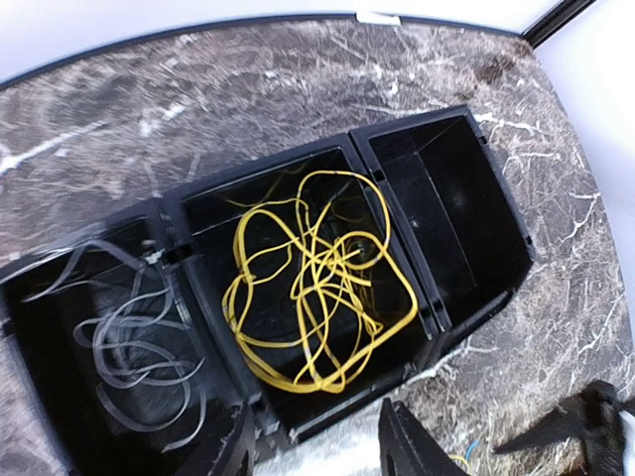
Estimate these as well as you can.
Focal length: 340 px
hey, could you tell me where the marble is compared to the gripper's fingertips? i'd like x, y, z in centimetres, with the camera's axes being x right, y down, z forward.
[-16.1, -14.9, 15.4]
